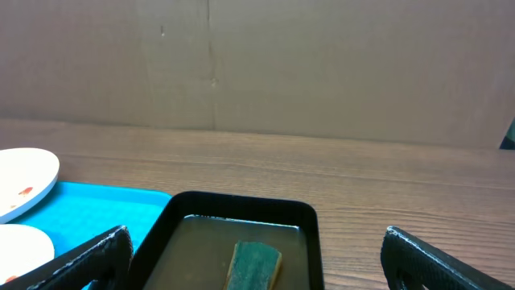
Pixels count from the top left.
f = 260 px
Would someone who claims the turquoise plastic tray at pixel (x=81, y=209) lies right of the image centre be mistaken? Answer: yes
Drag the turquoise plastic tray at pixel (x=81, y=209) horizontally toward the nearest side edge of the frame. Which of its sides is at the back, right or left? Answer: right
